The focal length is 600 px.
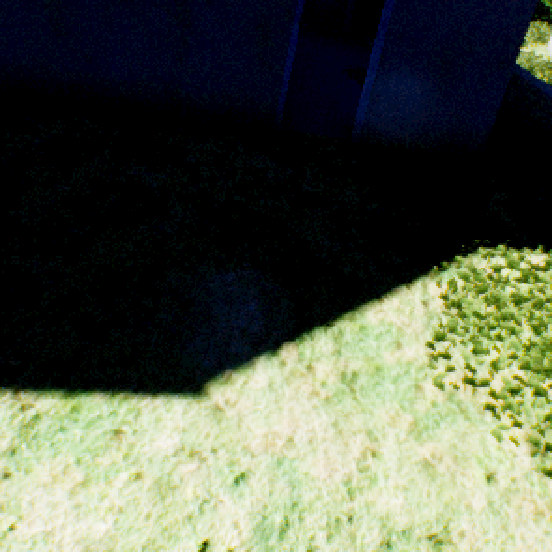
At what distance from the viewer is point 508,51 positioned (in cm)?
779

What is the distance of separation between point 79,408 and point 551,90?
954 centimetres

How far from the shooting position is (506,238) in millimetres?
6734

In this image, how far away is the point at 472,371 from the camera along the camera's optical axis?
15.4ft

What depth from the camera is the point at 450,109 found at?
8.24 metres

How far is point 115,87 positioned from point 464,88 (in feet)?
15.7

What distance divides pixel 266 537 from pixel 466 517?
3.96 feet

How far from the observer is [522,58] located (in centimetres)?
1619

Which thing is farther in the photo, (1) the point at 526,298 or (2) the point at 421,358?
(1) the point at 526,298

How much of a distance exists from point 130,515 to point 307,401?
1.34m

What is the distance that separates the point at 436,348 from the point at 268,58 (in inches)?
182

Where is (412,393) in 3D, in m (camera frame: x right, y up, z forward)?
(1.01, -0.83, 4.43)

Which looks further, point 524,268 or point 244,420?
point 524,268

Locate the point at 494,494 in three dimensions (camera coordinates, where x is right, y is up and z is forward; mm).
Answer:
(1375, -1338, 3826)

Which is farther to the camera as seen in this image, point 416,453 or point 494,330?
point 494,330

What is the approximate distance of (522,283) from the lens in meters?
5.97

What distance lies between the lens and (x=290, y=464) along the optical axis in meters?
3.77

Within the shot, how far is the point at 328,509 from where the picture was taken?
11.7ft

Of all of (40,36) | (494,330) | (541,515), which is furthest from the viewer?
(40,36)

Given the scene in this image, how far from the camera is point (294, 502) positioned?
3.58 m

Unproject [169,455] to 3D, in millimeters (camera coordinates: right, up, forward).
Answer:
(-600, -1016, 3701)

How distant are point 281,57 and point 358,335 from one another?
173 inches

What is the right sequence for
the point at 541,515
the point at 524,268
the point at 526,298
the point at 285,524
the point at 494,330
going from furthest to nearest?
the point at 524,268
the point at 526,298
the point at 494,330
the point at 541,515
the point at 285,524
